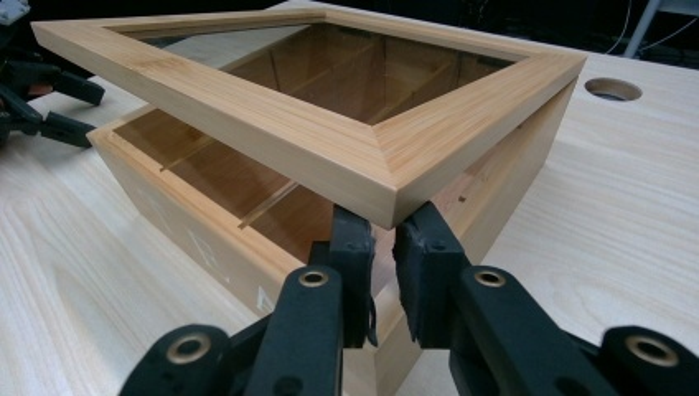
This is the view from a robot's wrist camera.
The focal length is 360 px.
Query: Estimate depth: the lid near (x=248, y=106). Answer in mm. Roughly is fine.
Result: 113 mm
Query: State how much farther from the camera the surface at (x=680, y=192) is than the box wall near (x=165, y=205). Answer in mm. Roughly is fine.
Result: 56 mm
Query: distance from camera to the surface at (x=457, y=357), in mm? Roughly is fine.
Result: 72 mm
Query: What's the range from the camera to the surface at (x=472, y=101), in mm? Roughly is fine.
Result: 139 mm
Query: What depth does the camera see the surface at (x=193, y=289) at, in mm? Roughly is fine.
Result: 225 mm
Query: How far away does the surface at (x=520, y=195) sit from the point where this was shot, in mm? Roughly is fine.
Result: 240 mm
Query: Let me know the depth of the surface at (x=599, y=319). Answer in mm. Roughly is fine.
Result: 192 mm
Query: How far is it from the lid near (x=248, y=106) over to the box wall near (x=165, y=205), in mm? Roughly is fine.
Result: 113 mm
